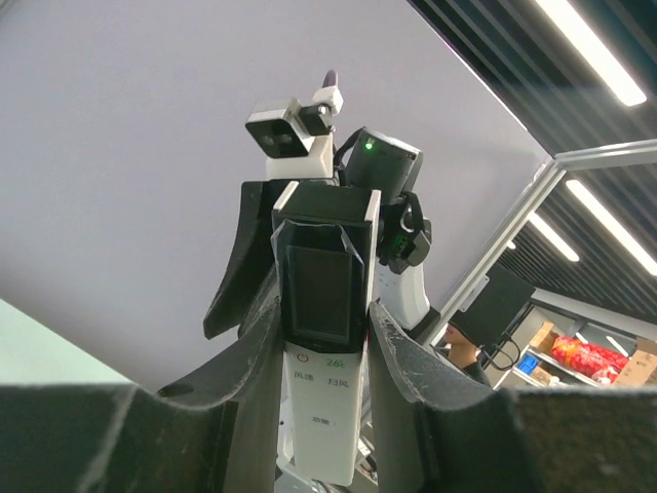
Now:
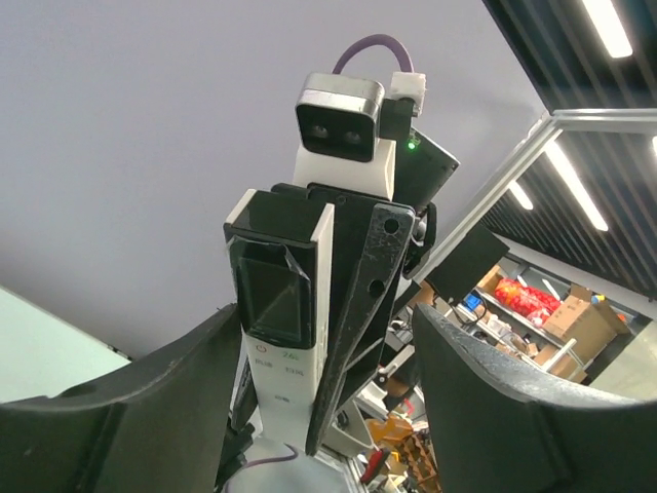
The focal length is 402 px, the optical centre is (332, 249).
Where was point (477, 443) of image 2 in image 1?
on the gripper
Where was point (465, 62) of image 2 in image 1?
[462, 120]
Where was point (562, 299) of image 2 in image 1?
[630, 355]
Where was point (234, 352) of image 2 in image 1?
on the gripper
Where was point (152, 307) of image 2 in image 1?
[193, 359]
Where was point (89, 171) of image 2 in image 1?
[141, 239]
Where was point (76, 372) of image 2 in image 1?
hidden
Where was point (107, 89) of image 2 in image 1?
[156, 172]
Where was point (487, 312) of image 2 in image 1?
[546, 374]
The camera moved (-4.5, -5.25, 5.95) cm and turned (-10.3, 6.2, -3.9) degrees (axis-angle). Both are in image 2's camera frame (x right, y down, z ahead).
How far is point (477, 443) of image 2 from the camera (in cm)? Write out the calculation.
Same point in image 1: it moves with the camera, so can't triangulate
Depth by eye ≈ 8.3 cm
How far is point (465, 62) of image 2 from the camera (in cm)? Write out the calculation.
Same point in image 1: (462, 120)
Lens distortion: small
Corrected for the turn = (462, 120) rotated by (10.3, -6.2, 3.9) degrees = (434, 48)
Disparity in x = 434 − 465 = -31 px
Pixels from centre = 434 − 332 = 102 px
Depth = (focal length × move right − pixels from centre × move ahead) / disparity = (402 × (-4.5) − 102 × 5.95) / (-31) = (-1809 − 606.9) / (-31) = -2415.9 / (-31) = 77.9 cm
